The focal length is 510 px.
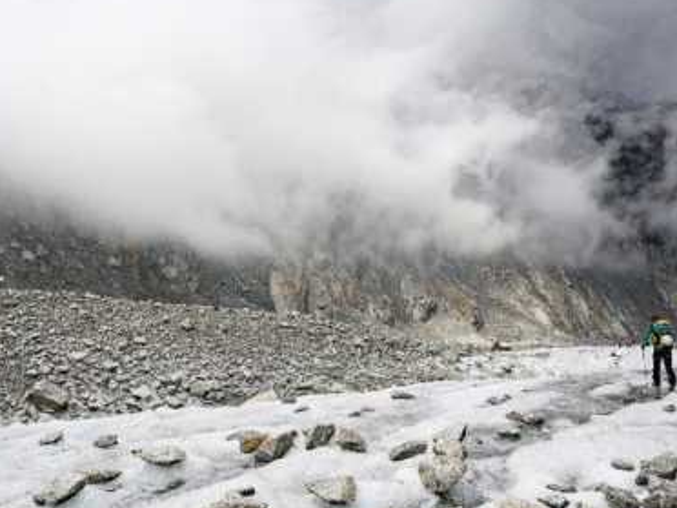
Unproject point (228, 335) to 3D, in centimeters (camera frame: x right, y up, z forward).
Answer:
(-415, -312, 1851)

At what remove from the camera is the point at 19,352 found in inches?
584

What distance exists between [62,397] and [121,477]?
7237 mm

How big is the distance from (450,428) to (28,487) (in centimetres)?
678

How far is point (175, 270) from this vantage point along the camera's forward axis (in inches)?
2696

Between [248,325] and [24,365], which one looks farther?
[248,325]

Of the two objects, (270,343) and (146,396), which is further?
(270,343)

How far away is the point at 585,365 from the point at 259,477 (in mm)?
24864

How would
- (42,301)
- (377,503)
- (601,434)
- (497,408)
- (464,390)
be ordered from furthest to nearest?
1. (42,301)
2. (464,390)
3. (497,408)
4. (601,434)
5. (377,503)

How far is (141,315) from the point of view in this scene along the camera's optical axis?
1855 centimetres

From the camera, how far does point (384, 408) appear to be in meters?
10.7

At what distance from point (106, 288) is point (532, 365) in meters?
48.5

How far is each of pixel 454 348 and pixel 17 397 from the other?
61.3ft

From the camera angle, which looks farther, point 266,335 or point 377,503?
point 266,335

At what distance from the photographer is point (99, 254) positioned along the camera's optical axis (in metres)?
60.6

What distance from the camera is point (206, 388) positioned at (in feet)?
47.2

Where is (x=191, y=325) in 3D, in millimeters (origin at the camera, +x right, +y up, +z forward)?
(-5537, -2729, 18552)

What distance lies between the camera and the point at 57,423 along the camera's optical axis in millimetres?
9768

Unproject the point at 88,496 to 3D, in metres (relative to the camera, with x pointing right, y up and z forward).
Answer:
(-3.33, -3.23, 6.25)

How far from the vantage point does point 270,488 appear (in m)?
6.53

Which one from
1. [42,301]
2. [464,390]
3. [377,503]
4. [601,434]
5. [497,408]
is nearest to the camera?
[377,503]

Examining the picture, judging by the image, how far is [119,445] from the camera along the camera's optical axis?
828cm

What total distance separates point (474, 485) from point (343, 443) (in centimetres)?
210
